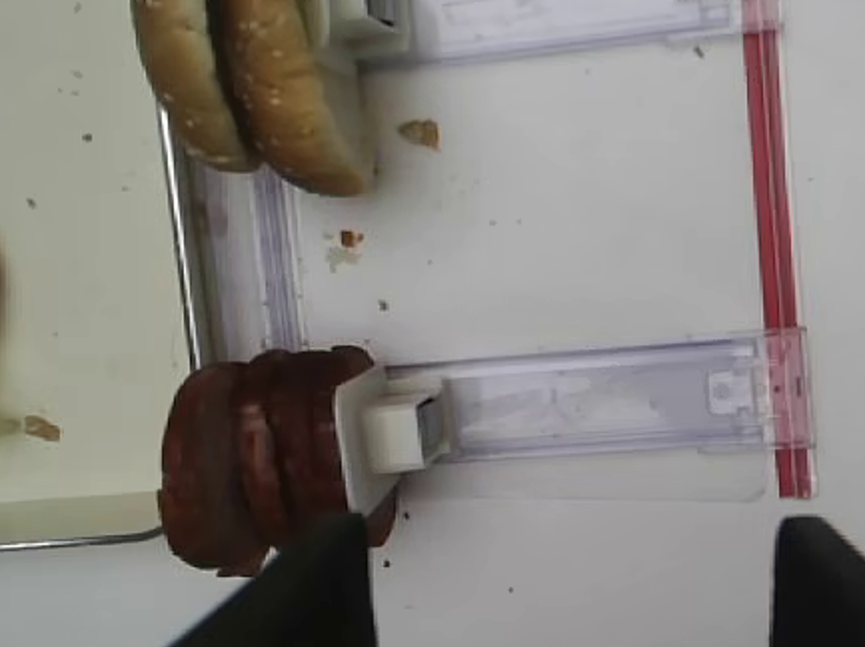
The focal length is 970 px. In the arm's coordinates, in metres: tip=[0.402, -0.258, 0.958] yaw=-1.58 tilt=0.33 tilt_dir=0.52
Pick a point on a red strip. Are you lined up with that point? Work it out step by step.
Red strip: at (762, 58)
Going straight down, the gripper lands at: (673, 367)
Error right in the picture ~ 0.025 m
Error up in the picture ~ 0.096 m
Picture right, in the arm's axes = (cos(yaw), sin(yaw)) = (cos(-1.58), sin(-1.58)) = (-0.009, -1.000)
Picture up, in the arm's axes = (-sin(yaw), cos(yaw)) = (1.000, -0.009)
Move = error right * picture right + error up * picture up = 0.025 * (-0.009, -1.000) + 0.096 * (1.000, -0.009) = (0.096, -0.026) m
Target = tip + move = (0.402, -0.258) + (0.096, -0.026) = (0.498, -0.284) m
Distance to move = sqrt(0.096**2 + (-0.026)**2) = 0.099 m
Lined up (within 0.02 m)? 0.099 >= 0.02, so no
